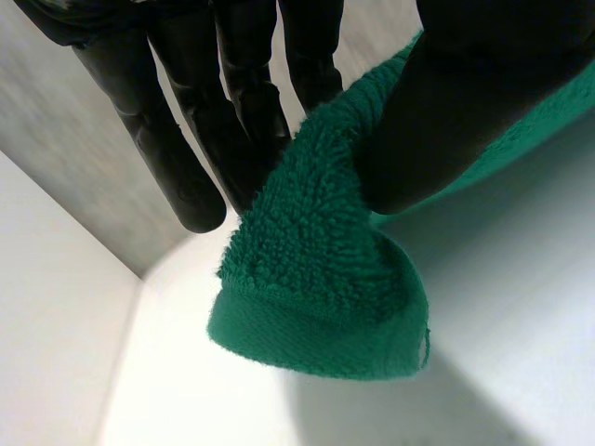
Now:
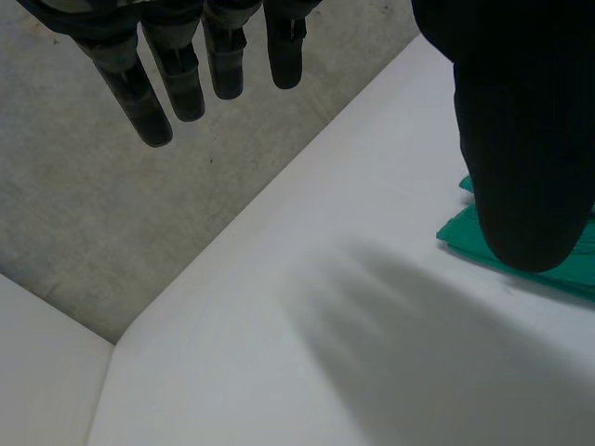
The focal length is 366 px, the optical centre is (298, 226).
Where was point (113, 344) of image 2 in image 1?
[139, 277]
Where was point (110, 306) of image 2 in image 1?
[142, 243]
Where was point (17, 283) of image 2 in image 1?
[62, 208]
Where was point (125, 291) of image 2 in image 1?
[158, 231]
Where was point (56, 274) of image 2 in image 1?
[98, 205]
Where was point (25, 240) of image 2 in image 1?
[76, 168]
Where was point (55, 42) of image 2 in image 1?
out of view
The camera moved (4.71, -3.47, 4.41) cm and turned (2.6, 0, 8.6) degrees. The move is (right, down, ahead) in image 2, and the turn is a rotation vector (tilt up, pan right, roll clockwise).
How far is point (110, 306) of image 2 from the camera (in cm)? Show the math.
In image 1: (142, 243)
Lens distortion: small
Corrected for the turn = (142, 243) rotated by (-2.6, 0, -8.6) degrees = (147, 283)
Disparity in x = 147 − 110 = 37 px
Pixels from centre = 147 − 298 = -151 px
Depth = (focal length × move right − pixels from centre × move ahead) / disparity = (366 × 4.71 − (-151) × 4.41) / 37 = (1723.86 − (-665.91)) / 37 = 2389.77 / 37 = 64.6 cm
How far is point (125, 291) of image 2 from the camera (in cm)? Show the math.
In image 1: (158, 231)
Lens distortion: small
Corrected for the turn = (158, 231) rotated by (-2.6, 0, -8.6) degrees = (161, 269)
Disparity in x = 161 − 125 = 36 px
Pixels from centre = 161 − 298 = -137 px
Depth = (focal length × move right − pixels from centre × move ahead) / disparity = (366 × 4.71 − (-137) × 4.41) / 36 = (1723.86 − (-604.17)) / 36 = 2328.03 / 36 = 64.7 cm
